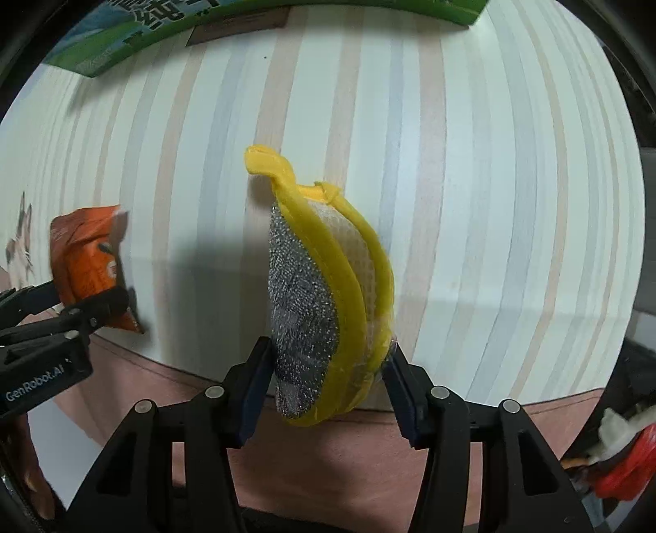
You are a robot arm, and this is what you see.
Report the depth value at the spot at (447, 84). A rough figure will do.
About 8 centimetres
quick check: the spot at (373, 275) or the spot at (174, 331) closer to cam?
The spot at (373, 275)
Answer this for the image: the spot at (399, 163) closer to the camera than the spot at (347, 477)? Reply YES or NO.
YES
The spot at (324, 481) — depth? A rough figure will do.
About 13 centimetres
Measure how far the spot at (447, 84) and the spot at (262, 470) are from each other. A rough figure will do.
About 26 centimetres
